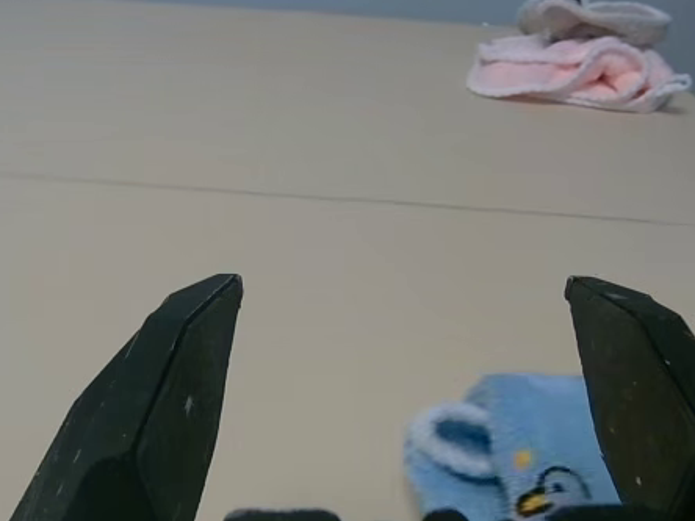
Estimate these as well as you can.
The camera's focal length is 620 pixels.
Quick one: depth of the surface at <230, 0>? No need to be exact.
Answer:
Maybe 923 mm.
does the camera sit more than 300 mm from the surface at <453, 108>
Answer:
yes
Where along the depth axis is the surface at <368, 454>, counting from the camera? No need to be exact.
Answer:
Around 249 mm.
